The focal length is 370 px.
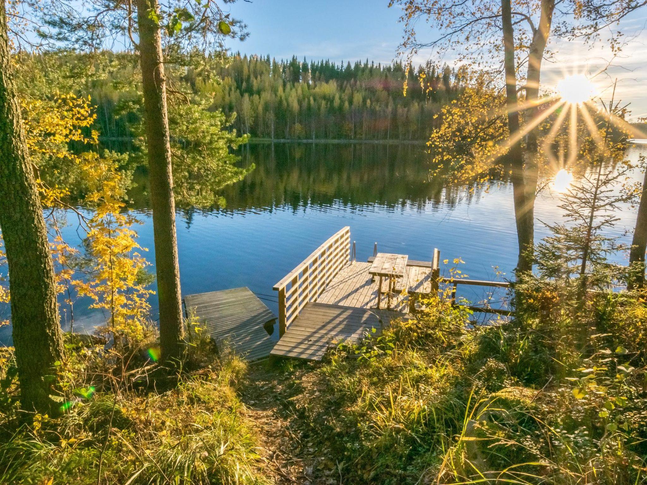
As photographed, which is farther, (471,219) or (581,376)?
(471,219)

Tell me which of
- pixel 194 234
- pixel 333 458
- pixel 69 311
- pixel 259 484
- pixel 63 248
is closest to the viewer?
pixel 259 484

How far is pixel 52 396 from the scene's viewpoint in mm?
3592

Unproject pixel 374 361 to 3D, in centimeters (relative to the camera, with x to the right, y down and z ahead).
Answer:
(71, 164, 505)

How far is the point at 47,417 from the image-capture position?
10.6ft

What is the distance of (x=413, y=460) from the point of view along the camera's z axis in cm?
320

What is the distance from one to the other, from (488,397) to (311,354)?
3.56 m

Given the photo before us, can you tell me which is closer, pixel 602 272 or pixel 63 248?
pixel 602 272

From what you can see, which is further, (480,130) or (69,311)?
(69,311)

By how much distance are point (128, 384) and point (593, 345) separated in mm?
5288

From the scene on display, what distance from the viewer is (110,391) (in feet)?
15.0

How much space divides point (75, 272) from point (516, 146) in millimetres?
13442

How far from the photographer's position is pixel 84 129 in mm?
53812

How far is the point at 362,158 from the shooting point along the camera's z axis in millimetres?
56531

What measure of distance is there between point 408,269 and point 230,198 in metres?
20.4

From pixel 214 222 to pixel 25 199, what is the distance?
63.3 feet

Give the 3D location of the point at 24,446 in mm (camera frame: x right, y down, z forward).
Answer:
(-2722, 1854, 3332)

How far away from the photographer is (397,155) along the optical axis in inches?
2359

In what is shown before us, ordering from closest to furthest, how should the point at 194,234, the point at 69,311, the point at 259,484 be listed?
the point at 259,484 < the point at 69,311 < the point at 194,234

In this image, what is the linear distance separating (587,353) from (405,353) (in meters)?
2.13

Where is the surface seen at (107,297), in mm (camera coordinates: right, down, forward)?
(-4204, 1066, 7125)

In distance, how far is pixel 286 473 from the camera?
3.58 meters

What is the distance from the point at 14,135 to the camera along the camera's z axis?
334 cm
